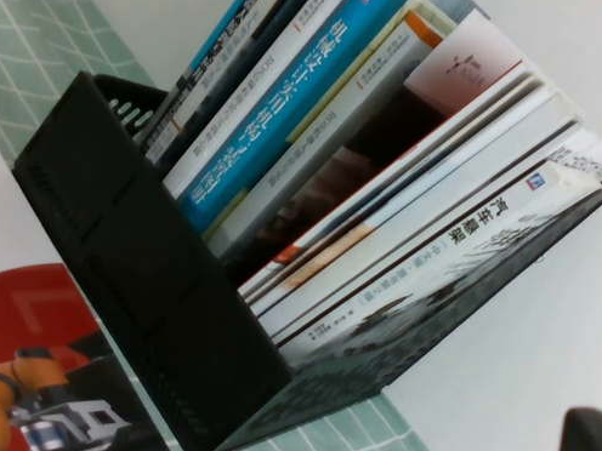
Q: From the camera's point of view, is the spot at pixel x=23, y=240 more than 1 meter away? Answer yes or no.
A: No.
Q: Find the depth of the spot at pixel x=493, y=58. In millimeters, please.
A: 431 millimeters.
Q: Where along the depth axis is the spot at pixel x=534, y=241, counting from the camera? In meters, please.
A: 0.498 meters.
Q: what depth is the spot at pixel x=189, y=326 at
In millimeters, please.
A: 461 millimeters.
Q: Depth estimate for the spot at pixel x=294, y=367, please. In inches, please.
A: 16.7 inches.
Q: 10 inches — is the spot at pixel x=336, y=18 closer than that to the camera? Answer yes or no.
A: No.
